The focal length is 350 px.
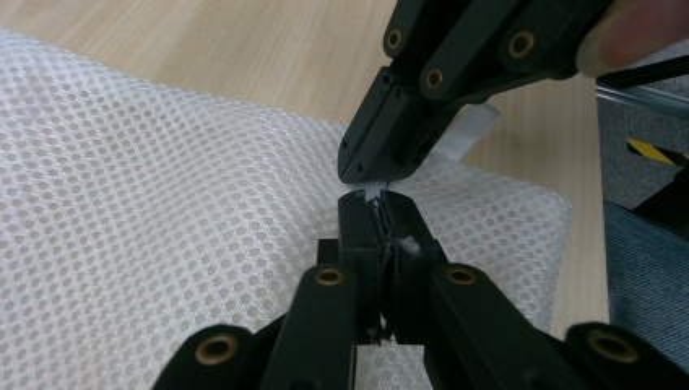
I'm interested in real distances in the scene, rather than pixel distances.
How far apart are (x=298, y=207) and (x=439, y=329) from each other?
0.216 feet

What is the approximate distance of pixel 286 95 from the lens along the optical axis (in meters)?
0.152

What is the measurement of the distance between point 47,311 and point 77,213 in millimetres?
31

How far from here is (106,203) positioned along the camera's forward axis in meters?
0.120

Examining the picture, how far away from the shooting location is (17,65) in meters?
0.128

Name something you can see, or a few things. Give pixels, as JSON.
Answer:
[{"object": "white mesh laundry bag", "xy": [164, 202]}]

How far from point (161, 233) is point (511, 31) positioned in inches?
4.51

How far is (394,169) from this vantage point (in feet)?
0.364

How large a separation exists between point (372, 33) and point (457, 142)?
0.268ft

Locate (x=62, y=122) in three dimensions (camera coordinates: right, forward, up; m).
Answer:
(-0.102, 0.126, 0.026)

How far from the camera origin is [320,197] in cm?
12.3

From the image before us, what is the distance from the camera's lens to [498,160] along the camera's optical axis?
0.469ft

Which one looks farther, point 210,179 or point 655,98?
point 655,98

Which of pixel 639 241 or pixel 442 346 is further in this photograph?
pixel 639 241

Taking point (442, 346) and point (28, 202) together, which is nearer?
point (442, 346)

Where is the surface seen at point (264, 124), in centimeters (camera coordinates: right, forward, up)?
(-3.0, 13.2, 2.7)

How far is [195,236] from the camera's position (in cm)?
11.5

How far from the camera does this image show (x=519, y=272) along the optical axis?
0.113m
